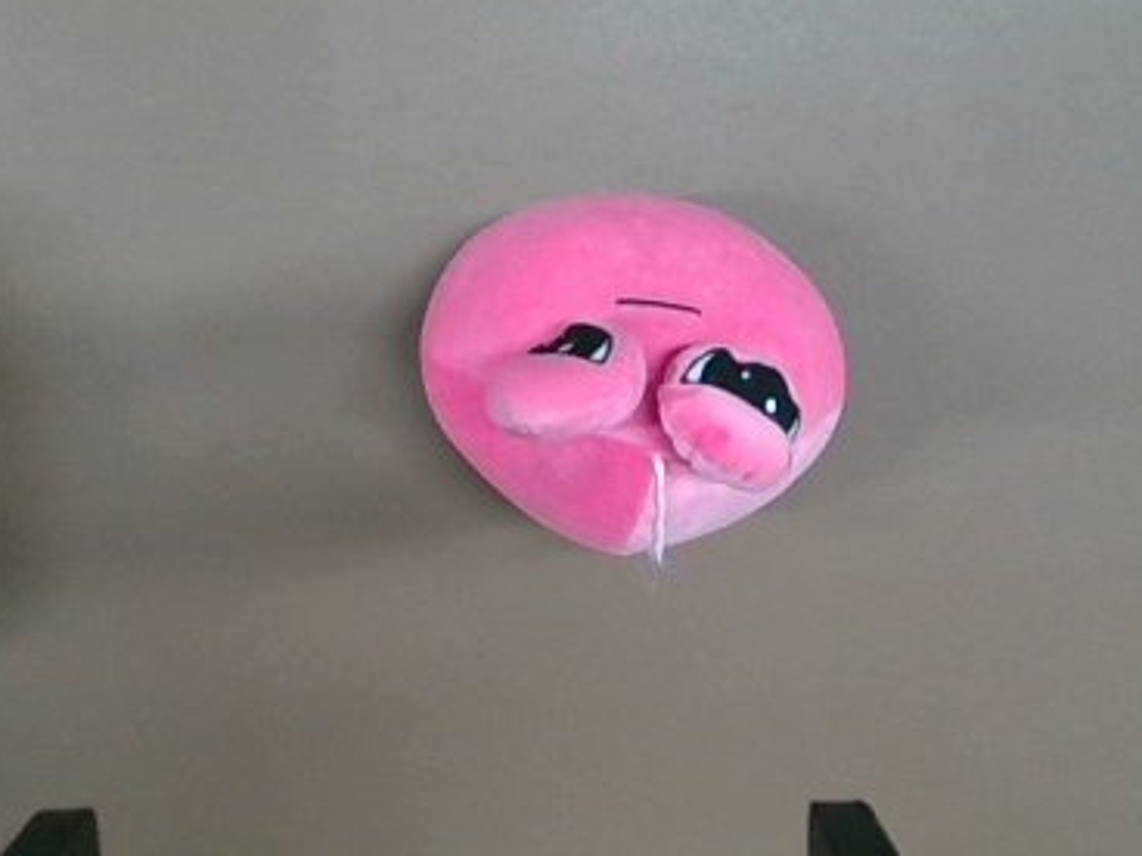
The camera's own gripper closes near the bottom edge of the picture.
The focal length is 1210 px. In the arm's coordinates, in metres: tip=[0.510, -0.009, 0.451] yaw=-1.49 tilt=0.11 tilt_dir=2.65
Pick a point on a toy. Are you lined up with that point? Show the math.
Toy: pixel (634, 361)
Where the gripper would land: (544, 400)
Error right in the image ≈ 0.032 m
Error up in the image ≈ 0.009 m
Image right, in the arm's axes = (cos(yaw), sin(yaw)) = (cos(-1.49), sin(-1.49)) = (0.081, -0.997)
Image up, in the arm's axes = (-sin(yaw), cos(yaw)) = (0.997, 0.081)
Move = error right · image right + error up · image up = 0.032 · (0.081, -0.997) + 0.009 · (0.997, 0.081) = (0.012, -0.031) m
New position = tip + move = (0.510, -0.009) + (0.012, -0.031) = (0.522, -0.040) m
Length of the move = √(0.012² + (-0.031)²) = 0.033 m
Lined up (within 0.02 m)? 0.033 ≥ 0.02, so no
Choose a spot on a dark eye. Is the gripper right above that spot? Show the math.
Dark eye: pixel (752, 383)
Where the gripper would land: (544, 400)
Error right in the image ≈ 0.076 m
Error up in the image ≈ 0.000 m
Image right, in the arm's axes = (cos(yaw), sin(yaw)) = (cos(-1.49), sin(-1.49)) = (0.081, -0.997)
Image up, in the arm's axes = (-sin(yaw), cos(yaw)) = (0.997, 0.081)
Move = error right · image right + error up · image up = 0.076 · (0.081, -0.997) + 0.000 · (0.997, 0.081) = (0.006, -0.076) m
New position = tip + move = (0.510, -0.009) + (0.006, -0.076) = (0.516, -0.085) m
Length of the move = √(0.006² + (-0.076)²) = 0.076 m
Lined up (within 0.02 m)? 0.076 ≥ 0.02, so no
